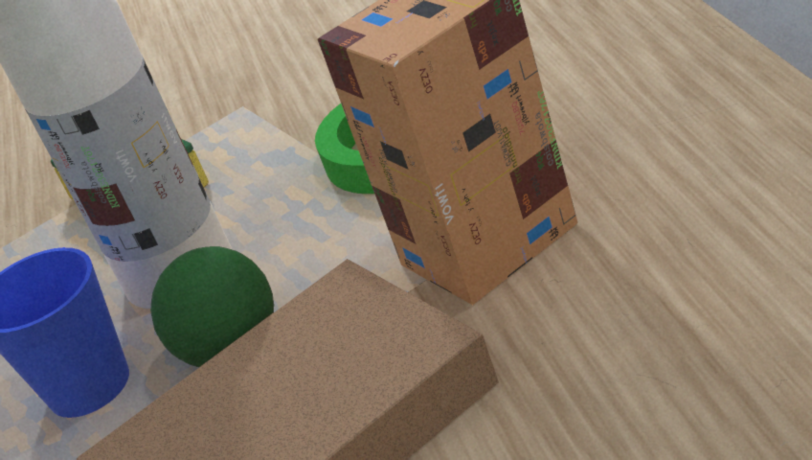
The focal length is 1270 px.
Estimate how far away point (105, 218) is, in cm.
77.4
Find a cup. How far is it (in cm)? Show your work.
Pixel: (64, 339)
Edges: (27, 256), (83, 415)
Size in pixels = √((83 - 27)² + (415 - 256)²) = 169 px
Actual size ≈ 10.0 cm
Depth = focal length × actual size / size in pixels = 1270 × 10.0 / 169 = 75.1 cm
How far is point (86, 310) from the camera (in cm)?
71.6
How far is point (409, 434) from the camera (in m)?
0.638
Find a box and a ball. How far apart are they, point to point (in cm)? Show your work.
Box: at (453, 136), depth ≈ 67.5 cm
Ball: at (208, 302), depth ≈ 70.1 cm
Gap in the image plane ≈ 16.2 cm
Depth gap = 70.1 - 67.5 = 2.6 cm
Distance = √(gap in the image plane² + depth gap²) = √(16.2² + 2.6²) = 16.4 cm
